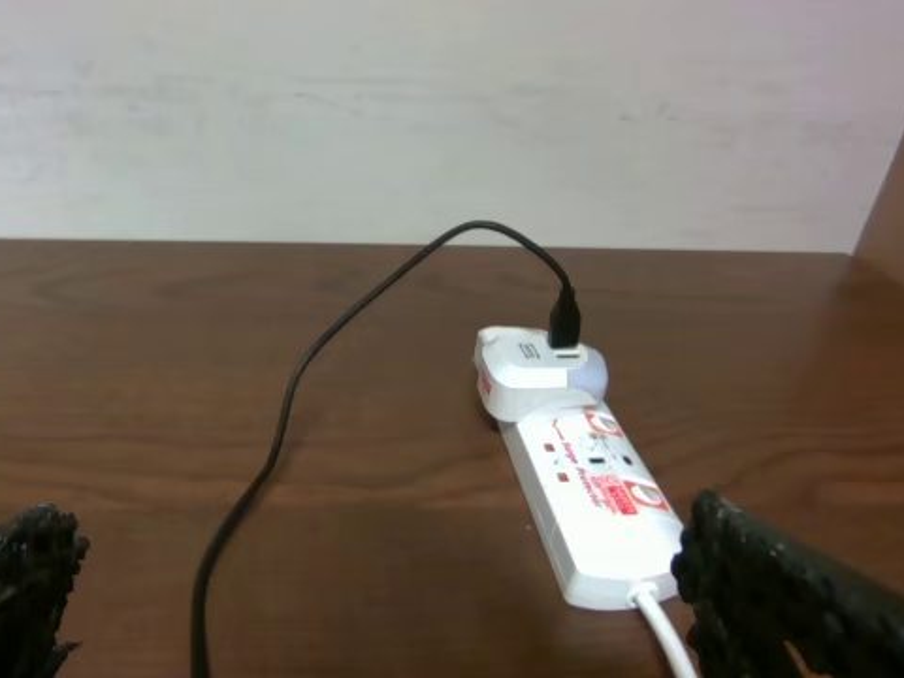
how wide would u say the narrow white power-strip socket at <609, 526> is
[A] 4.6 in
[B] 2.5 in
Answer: B
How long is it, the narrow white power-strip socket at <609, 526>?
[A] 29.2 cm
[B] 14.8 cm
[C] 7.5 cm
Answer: B
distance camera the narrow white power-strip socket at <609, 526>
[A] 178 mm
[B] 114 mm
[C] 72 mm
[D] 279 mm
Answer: D
